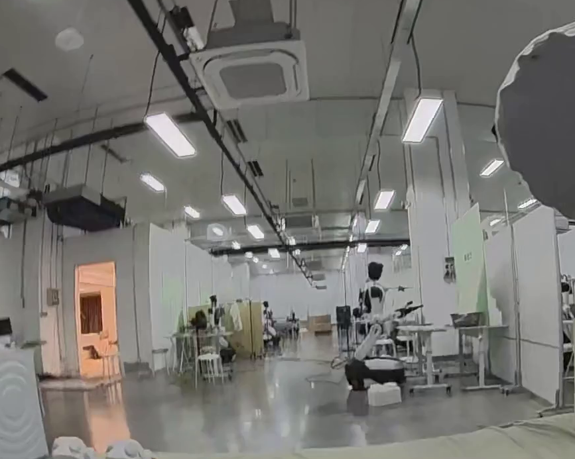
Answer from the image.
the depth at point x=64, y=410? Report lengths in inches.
153.3 in.
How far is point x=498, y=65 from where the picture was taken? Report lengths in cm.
550.8 cm.
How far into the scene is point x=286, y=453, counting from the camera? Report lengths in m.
1.072 m.
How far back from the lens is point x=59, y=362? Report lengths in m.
6.641 m.
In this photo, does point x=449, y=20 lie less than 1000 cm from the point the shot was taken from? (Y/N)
Y.
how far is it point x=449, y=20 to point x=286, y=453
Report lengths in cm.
589.8 cm.
